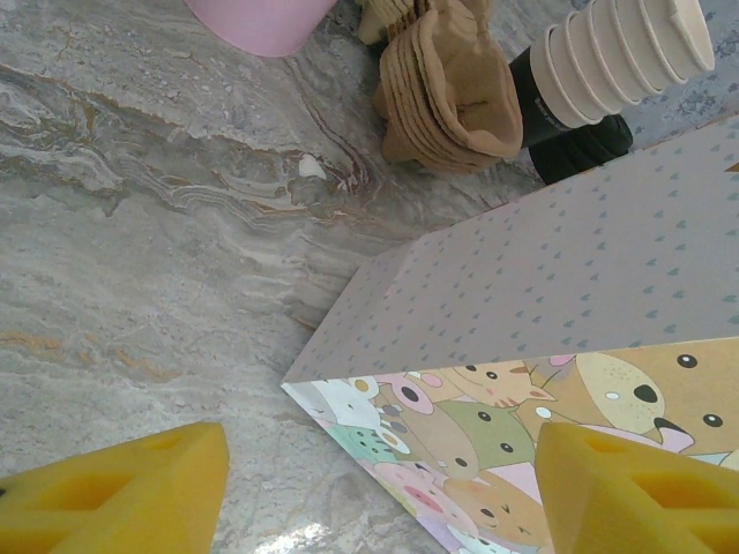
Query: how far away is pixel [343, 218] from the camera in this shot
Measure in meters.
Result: 0.325 meters
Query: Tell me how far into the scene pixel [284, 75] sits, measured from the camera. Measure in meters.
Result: 0.323 meters
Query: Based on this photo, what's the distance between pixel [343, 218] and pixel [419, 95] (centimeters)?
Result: 9.8 centimeters
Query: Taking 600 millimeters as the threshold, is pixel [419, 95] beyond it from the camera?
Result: no
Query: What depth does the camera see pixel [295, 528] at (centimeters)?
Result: 25.2 centimeters
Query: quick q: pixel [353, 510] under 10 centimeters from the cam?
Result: no
